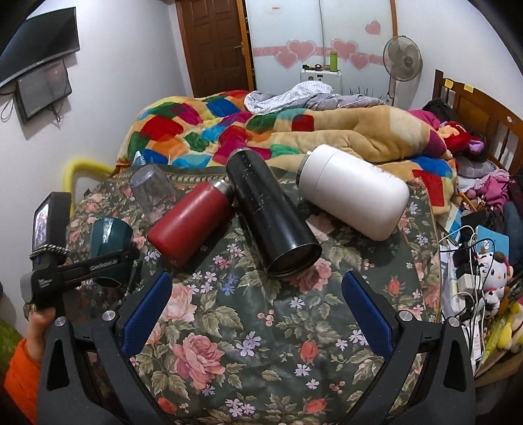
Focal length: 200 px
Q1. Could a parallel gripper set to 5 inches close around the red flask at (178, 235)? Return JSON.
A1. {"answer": true}

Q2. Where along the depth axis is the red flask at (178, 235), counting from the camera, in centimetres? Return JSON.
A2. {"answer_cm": 21.7}

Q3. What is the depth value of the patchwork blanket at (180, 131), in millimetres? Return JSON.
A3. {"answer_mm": 667}

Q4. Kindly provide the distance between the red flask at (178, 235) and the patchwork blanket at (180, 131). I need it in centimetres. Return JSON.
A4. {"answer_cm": 59.2}

